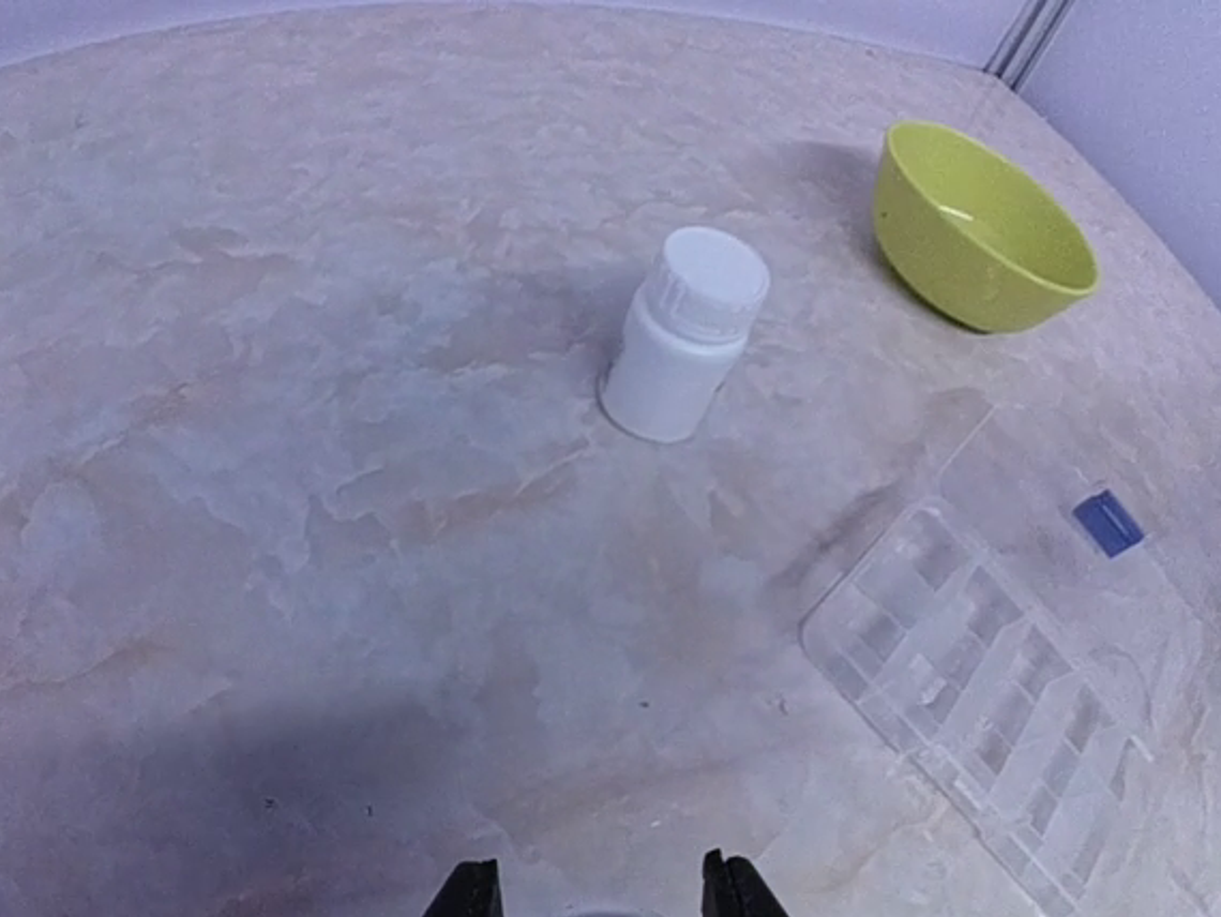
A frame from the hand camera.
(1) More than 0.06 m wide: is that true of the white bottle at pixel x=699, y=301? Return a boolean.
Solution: false
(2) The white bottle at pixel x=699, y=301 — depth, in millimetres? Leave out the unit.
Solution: 176
